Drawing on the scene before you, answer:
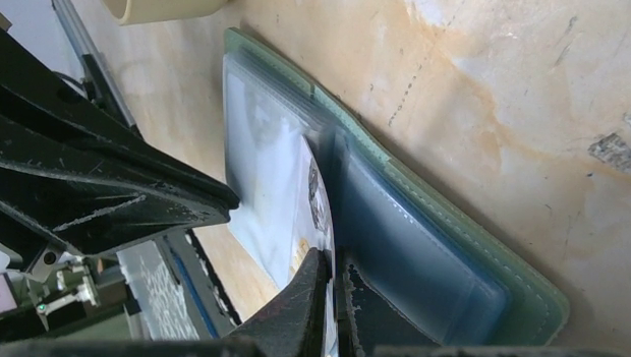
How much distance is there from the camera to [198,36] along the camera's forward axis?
0.232 metres

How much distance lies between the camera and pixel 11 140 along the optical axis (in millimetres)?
172

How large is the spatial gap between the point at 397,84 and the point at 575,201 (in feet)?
0.178

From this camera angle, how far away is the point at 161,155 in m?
0.193

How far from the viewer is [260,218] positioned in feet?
0.630

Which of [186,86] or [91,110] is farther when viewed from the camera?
[186,86]

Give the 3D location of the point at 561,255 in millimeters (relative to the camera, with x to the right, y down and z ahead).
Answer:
(52, 16, 89)

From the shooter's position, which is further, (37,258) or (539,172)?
(37,258)

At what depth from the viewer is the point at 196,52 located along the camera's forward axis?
0.789 ft

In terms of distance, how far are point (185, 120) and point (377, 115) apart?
0.639 ft

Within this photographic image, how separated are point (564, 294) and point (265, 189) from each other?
11.8 cm

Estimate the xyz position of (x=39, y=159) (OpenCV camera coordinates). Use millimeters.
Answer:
(-104, -7, 173)

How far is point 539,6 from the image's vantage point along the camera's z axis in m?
0.080

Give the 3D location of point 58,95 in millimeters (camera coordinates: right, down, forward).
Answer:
(-106, -34, 191)

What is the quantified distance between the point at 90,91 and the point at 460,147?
0.518 m

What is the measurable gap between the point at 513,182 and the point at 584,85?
0.085 ft

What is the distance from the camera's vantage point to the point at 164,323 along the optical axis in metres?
0.628

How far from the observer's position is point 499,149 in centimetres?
9.6

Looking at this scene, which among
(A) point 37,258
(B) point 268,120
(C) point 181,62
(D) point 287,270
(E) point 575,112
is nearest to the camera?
(E) point 575,112

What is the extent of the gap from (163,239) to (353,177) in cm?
35.4

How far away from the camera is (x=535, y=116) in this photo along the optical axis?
0.284 feet

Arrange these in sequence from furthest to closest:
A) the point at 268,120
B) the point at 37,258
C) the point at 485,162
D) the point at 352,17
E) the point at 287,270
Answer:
the point at 37,258 → the point at 287,270 → the point at 268,120 → the point at 352,17 → the point at 485,162

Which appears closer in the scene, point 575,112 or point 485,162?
point 575,112
